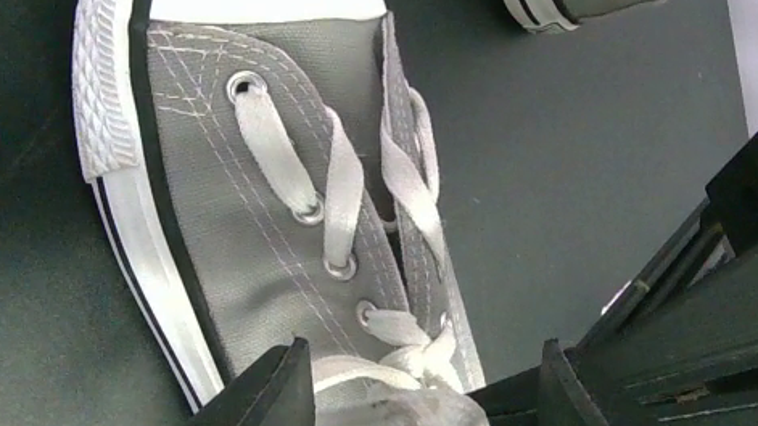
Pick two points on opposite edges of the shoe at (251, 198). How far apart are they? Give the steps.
Real span ~ 8.4 cm
Endpoints: (107, 229), (436, 159)
Span in the image = sqrt((436 - 107)**2 + (229 - 159)**2) = 336 px
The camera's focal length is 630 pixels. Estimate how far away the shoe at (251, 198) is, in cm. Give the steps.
Distance from the camera = focal length * real span / span in the image = 630 * 8.4 / 336 = 15.8 cm
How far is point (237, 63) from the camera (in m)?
0.145
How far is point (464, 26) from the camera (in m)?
0.278
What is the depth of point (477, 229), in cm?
27.6
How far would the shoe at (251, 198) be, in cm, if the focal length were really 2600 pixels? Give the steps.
Distance from the camera = focal length * real span / span in the image = 2600 * 8.4 / 336 = 65.0 cm
